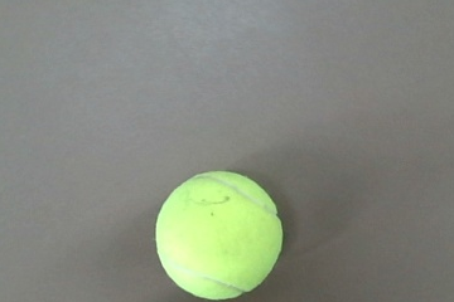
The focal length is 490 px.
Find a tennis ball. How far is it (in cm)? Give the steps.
Pixel: (218, 225)
Edge pixels: (173, 280), (263, 190)
Size in pixels = √((263 − 173)² + (280 − 190)²) = 127 px
Physical size ≈ 6.5 cm
Distance from the camera = focal length × physical size ÷ size in pixels = 490 × 6.5 ÷ 127 = 25.1 cm
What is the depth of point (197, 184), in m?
0.25
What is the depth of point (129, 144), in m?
0.28
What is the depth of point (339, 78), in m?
0.27
